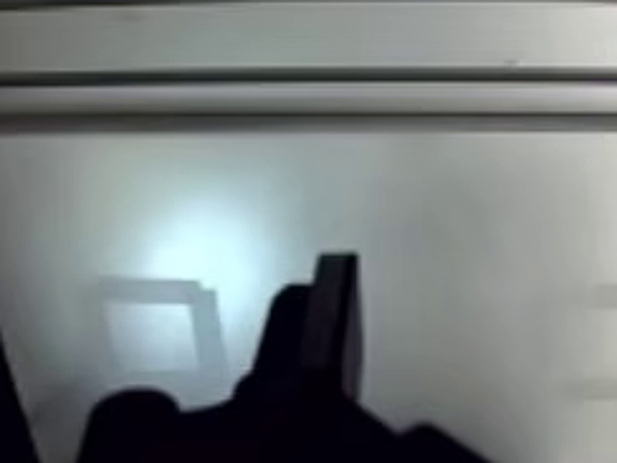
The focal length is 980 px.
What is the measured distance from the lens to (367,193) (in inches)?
22.97

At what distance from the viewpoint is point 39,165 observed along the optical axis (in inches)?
23.34

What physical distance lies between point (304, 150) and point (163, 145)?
8.5 cm

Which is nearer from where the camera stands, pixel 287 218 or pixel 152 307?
pixel 287 218

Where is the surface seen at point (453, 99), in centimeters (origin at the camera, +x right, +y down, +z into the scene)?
(8.4, -7.6, 55.5)

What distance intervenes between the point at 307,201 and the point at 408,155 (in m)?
0.07

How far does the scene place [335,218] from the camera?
0.59 m

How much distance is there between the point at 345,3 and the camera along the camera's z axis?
0.53 meters

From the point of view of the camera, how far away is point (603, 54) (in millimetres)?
530

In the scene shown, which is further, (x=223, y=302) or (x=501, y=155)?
(x=223, y=302)

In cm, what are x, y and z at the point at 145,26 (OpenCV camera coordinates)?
(-9.6, -11.7, 54.9)

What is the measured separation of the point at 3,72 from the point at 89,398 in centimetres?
24.9

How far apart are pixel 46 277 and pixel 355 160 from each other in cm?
22.7

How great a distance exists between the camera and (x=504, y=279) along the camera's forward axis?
0.61 metres

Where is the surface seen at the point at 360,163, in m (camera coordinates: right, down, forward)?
(0.031, -0.040, 0.572)

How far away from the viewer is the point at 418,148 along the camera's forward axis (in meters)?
0.56

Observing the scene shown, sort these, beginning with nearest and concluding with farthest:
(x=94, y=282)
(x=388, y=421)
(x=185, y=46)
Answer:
(x=185, y=46), (x=94, y=282), (x=388, y=421)

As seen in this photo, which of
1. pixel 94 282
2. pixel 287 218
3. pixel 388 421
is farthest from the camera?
pixel 388 421

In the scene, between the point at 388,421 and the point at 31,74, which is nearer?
the point at 31,74

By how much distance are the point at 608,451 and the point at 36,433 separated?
1.410ft

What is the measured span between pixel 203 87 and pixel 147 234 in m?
0.10

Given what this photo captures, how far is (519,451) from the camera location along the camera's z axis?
0.69 metres

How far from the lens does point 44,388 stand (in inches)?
27.21
